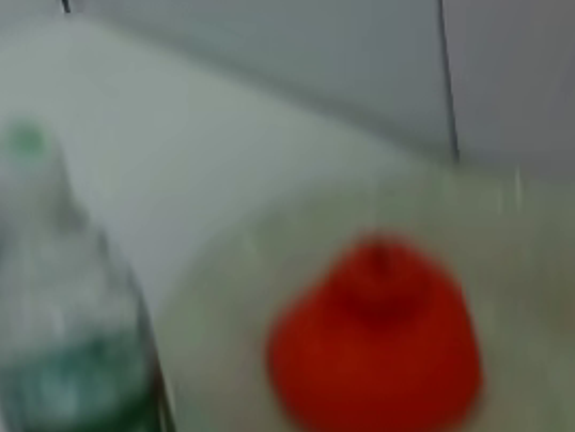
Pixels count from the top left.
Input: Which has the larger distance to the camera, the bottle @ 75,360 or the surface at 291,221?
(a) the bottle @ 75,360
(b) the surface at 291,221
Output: b
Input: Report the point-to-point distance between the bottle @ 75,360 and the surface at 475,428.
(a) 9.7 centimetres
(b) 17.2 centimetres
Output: b
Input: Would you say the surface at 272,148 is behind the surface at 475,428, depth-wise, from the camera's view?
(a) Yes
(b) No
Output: a
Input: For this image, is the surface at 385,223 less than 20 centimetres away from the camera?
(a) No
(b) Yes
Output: a
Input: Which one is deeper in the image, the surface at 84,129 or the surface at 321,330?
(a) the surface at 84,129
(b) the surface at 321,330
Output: a
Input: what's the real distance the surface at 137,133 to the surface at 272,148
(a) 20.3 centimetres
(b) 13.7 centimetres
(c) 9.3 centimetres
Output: c
